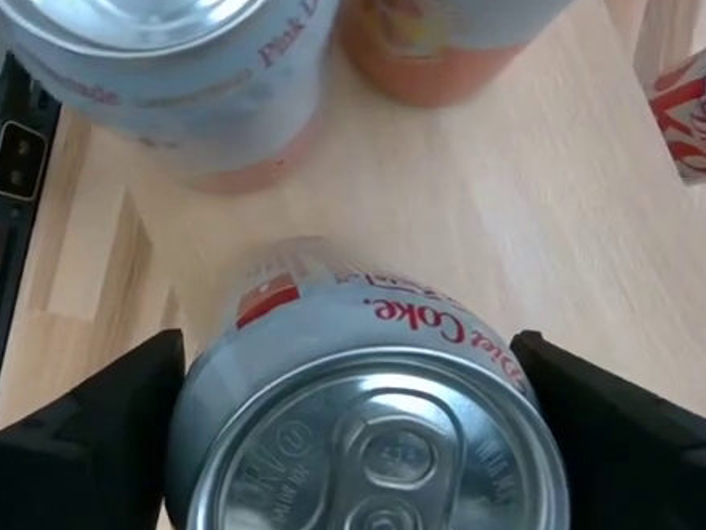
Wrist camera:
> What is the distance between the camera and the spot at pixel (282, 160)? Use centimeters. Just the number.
16.0
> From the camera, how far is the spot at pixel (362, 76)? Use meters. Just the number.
0.196
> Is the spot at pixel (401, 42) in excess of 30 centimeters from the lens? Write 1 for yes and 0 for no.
0
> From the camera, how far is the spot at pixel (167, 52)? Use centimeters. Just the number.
7.4
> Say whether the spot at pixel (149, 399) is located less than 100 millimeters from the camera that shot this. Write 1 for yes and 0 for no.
1
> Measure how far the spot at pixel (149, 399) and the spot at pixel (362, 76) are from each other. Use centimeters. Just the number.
15.5
